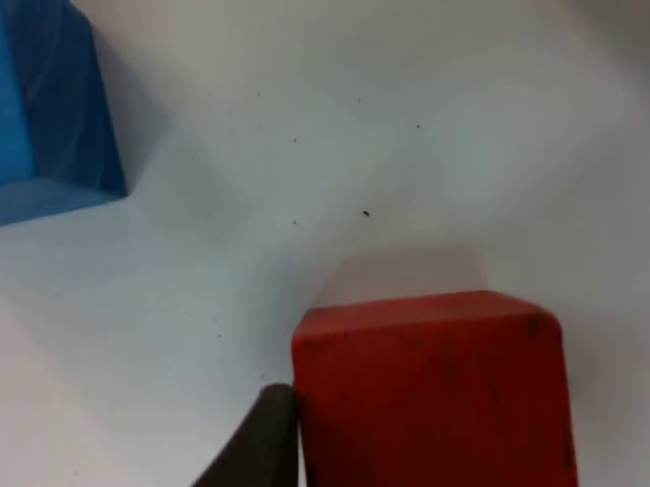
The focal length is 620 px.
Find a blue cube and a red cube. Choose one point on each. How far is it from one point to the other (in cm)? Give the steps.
Blue cube: at (46, 113), depth ≈ 12.6 cm
Red cube: at (432, 390), depth ≈ 11.4 cm
Offset in the image plane ≈ 9.3 cm
Depth offset = 12.6 - 11.4 = 1.2 cm
Straight-line distance = √(offset in the image plane² + depth offset²) = √(9.3² + 1.2²) = 9.4 cm
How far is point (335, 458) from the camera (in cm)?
11.5
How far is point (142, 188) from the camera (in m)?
0.16
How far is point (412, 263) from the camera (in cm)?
16.1
